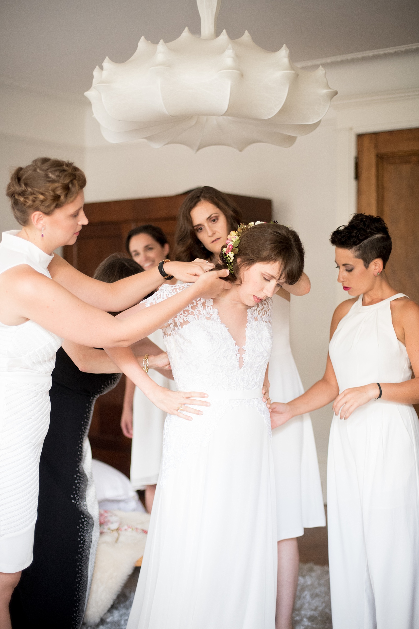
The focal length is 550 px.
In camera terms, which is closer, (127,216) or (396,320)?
(396,320)

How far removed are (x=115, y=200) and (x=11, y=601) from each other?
3.33 m

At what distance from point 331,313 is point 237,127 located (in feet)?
7.92

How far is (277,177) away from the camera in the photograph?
4.37 m

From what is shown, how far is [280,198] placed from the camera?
436 centimetres

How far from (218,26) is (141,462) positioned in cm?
279

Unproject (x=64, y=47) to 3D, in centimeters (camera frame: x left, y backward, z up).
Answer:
(102, -383, 187)

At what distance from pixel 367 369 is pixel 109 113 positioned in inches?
53.0

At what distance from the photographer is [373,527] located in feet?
6.68

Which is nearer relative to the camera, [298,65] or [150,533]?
[150,533]

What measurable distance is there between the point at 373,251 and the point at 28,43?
2.96m

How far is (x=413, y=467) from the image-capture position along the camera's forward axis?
2.05 meters

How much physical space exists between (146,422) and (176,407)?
4.52 feet

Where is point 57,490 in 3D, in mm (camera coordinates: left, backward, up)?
(585, -2098, -673)

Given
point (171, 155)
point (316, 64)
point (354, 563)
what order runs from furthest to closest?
1. point (171, 155)
2. point (316, 64)
3. point (354, 563)

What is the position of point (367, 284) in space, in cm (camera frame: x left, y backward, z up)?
(-64, -221, 12)

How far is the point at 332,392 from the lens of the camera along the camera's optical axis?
2.40 metres

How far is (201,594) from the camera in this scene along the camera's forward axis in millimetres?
1723

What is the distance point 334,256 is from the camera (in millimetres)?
4137

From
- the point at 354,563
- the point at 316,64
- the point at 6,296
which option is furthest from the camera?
the point at 316,64

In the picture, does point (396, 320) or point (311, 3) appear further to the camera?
point (311, 3)

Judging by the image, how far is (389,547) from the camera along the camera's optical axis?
2.01 metres

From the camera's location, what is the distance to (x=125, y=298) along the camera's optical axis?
6.88 ft
